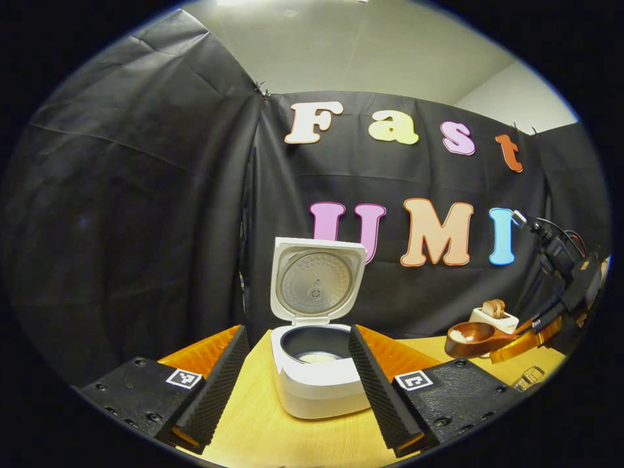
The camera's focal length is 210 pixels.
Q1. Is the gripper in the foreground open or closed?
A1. The gripper is open.

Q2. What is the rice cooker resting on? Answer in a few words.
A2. A light wooden table

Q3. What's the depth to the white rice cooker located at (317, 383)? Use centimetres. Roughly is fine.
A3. 22 cm.

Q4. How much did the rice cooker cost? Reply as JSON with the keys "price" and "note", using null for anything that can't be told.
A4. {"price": null, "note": "The price can't be told from the photo."}

